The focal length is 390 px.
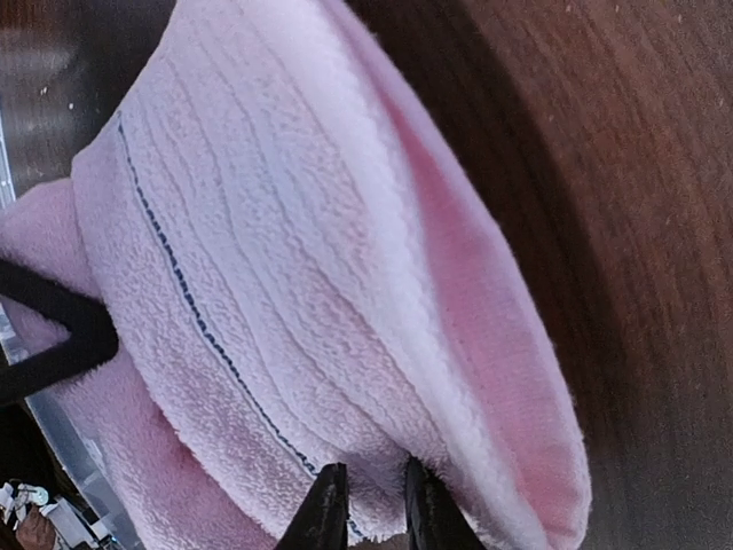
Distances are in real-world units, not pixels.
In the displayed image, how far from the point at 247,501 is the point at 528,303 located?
9.8cm

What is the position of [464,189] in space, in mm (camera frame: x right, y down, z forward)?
(16, -15, 67)

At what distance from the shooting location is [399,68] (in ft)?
0.226

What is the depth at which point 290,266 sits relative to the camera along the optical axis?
82 millimetres

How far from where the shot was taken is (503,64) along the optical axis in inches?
2.39

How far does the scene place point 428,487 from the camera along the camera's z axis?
0.250 feet

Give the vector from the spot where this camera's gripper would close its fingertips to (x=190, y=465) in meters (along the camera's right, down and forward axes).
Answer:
(-0.059, 0.006, 0.011)

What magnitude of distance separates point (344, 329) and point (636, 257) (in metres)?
0.060

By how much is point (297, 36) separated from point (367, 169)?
32 mm

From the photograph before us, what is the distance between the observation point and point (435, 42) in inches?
2.54

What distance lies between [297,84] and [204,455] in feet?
0.343

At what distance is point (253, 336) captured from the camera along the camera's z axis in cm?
8.9

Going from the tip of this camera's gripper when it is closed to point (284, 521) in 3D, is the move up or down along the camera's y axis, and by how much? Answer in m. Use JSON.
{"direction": "down", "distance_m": 0.020}

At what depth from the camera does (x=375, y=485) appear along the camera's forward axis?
0.088m

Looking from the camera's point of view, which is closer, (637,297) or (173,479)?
(637,297)

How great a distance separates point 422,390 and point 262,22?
0.278ft

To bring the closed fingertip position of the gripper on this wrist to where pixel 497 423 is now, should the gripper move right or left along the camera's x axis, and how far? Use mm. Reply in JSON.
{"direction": "right", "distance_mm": 23}

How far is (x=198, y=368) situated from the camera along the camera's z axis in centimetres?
9.7

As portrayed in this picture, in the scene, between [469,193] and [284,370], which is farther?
[284,370]

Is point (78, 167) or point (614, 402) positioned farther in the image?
point (78, 167)

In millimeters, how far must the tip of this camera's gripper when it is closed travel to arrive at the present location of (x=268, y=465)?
30

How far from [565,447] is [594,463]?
1.6 centimetres

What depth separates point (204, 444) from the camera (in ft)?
0.331

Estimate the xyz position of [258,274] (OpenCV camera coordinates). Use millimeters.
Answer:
(-26, 0, 85)

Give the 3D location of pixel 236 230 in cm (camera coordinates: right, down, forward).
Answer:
(-3.1, -0.9, 8.4)
